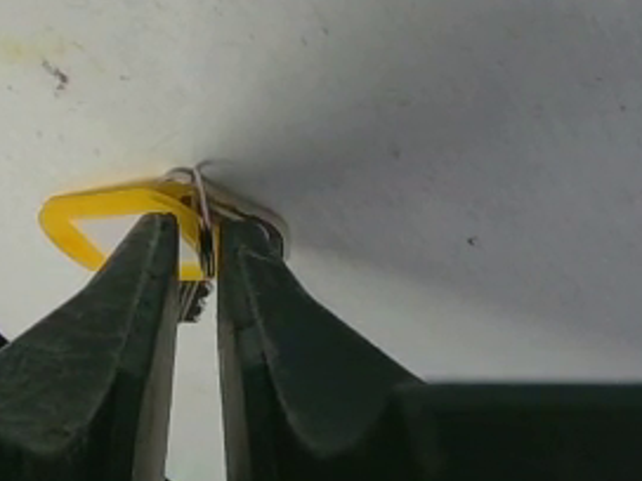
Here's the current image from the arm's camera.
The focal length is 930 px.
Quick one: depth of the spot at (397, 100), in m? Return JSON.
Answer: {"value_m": 0.120}
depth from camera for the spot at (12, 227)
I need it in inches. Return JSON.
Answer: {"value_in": 7.6}
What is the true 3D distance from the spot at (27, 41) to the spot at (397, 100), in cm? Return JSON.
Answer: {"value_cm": 6.0}
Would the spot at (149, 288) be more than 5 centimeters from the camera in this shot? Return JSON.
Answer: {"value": true}
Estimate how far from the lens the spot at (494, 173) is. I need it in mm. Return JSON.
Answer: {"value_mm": 124}
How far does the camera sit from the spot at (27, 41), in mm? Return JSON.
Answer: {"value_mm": 139}
